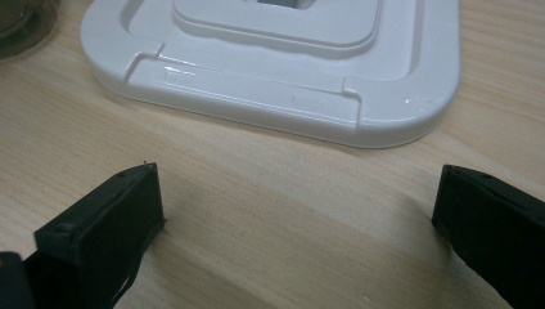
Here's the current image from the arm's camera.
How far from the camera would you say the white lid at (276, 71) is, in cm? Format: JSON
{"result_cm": 11.9}
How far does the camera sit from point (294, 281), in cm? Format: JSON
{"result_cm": 8.8}
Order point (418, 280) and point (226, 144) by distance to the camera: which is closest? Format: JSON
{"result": "point (418, 280)"}
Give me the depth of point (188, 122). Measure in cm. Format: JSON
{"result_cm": 11.6}
